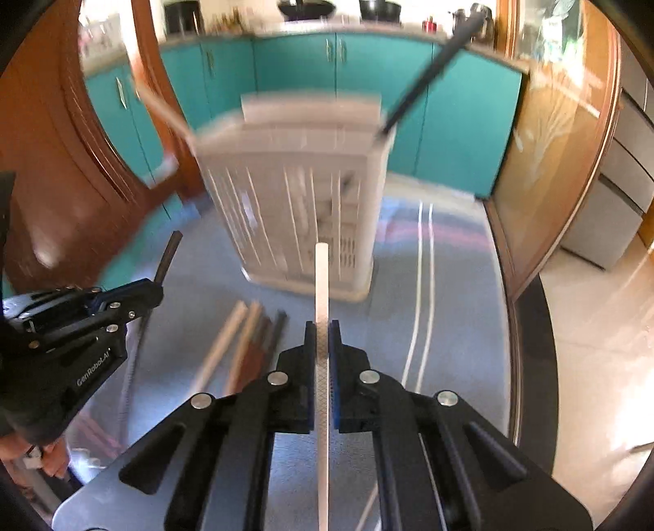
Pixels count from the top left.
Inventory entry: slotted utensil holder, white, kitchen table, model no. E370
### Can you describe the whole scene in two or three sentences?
A black gripper holds a thin pale stick upright over a table covered with a grayish-blue striped cloth. A white slotted container with utensils in it stands on the table, and more sticks lie nearby. Wooden chairs surround the table, with teal kitchen cabinets in the background.

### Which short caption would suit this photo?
Gripper holding a pale stick in a kitchen

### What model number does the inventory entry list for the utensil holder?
E370

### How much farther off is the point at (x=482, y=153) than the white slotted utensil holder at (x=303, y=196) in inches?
about 30.3 in

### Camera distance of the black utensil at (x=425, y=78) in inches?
about 3.4 in

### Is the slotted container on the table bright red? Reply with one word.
No

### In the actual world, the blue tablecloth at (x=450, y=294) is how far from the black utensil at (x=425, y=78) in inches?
about 7.9 in

